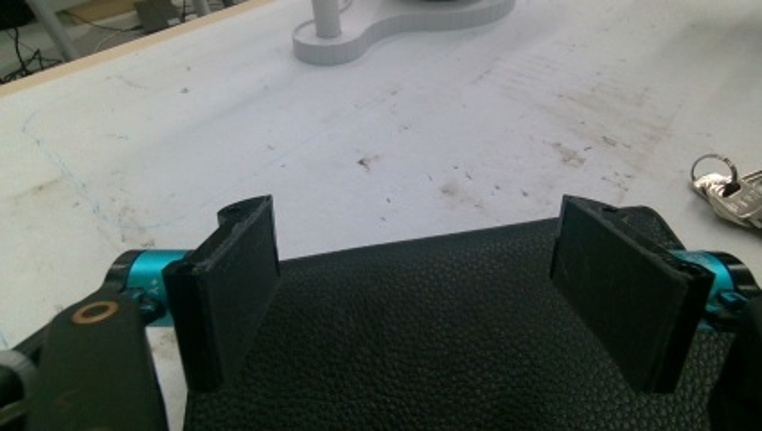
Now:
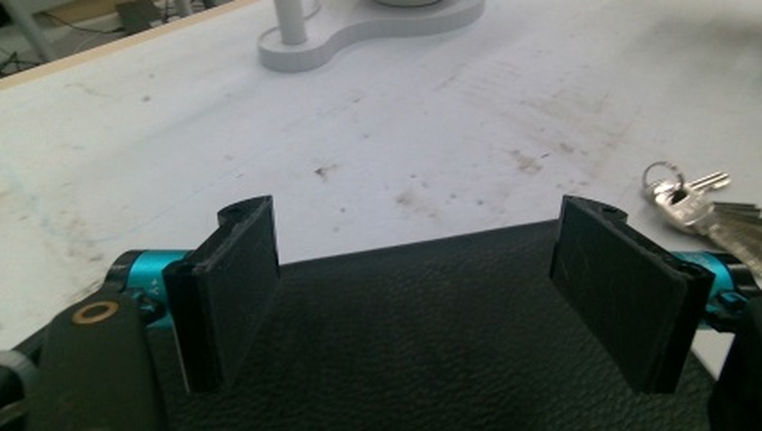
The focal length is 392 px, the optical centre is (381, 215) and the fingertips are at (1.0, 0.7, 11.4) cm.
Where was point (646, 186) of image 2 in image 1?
[695, 179]
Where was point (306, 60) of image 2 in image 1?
[341, 53]
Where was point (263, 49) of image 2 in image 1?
[298, 42]
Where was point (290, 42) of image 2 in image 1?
[325, 35]
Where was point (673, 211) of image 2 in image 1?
[725, 203]
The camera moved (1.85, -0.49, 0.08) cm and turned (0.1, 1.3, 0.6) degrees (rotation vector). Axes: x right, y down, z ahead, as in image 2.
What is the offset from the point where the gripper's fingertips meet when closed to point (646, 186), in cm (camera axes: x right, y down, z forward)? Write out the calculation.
In image 1: (695, 179)
Lens distortion: small
Corrected for the turn = (695, 179) rotated by (-0.1, -1.3, -0.6) degrees = (680, 177)
Shift in x = 680 - 646 = 34 px
Pixels from centre = 680 - 381 = 299 px
Depth = (focal length * move right - pixels from centre * move ahead) / shift = (392 * 1.85 - 299 * 0.08) / 34 = (725.2 - 23.92) / 34 = 701.28 / 34 = 20.6 cm
Right of the camera ~ 14.1 cm
Down from the camera ~ -1.5 cm
From the fingertips = (right, down, depth) - fingertips = (14.1, -1.5, 20.6) - (1.0, 0.7, 11.4) = (13.1, -2.2, 9.2) cm
Between the fingers? no
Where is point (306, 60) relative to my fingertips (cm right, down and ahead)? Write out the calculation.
In image 1: (341, 53)
Lens distortion: small
Corrected for the turn = (341, 53) rotated by (-0.1, -1.3, -0.6) degrees = (330, 54)
Shift in x = 330 - 306 = 24 px
Pixels from centre = 330 - 381 = -51 px
Depth = (focal length * move right - pixels from centre * move ahead) / shift = (392 * 1.85 - (-51) * 0.08) / 24 = (725.2 - (-4.08)) / 24 = 729.28 / 24 = 30.4 cm
Right of the camera ~ -5.8 cm
Down from the camera ~ -12.2 cm
From the fingertips = (right, down, depth) - fingertips = (-5.8, -12.2, 30.4) - (1.0, 0.7, 11.4) = (-6.8, -12.9, 19.0) cm
Between the fingers? no
